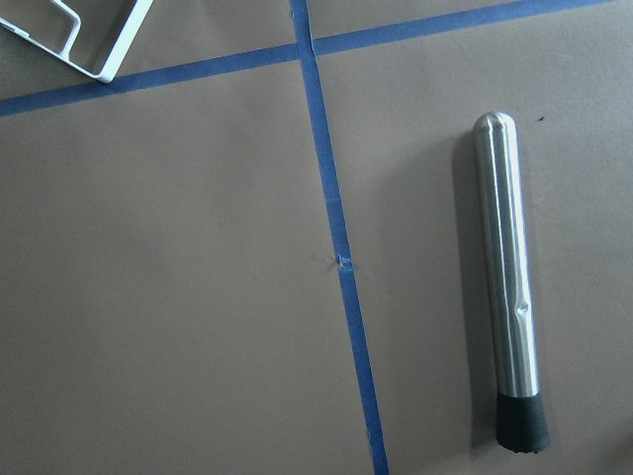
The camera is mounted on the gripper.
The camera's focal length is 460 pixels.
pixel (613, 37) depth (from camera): 27.9 centimeters
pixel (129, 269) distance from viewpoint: 29.5 centimeters
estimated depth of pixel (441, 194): 29.0 centimeters
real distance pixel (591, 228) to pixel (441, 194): 9.9 centimeters
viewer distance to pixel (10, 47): 27.8 centimeters
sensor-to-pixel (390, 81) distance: 28.2 centimeters
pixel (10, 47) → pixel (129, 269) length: 15.3 centimeters
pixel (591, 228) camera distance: 29.3 centimeters
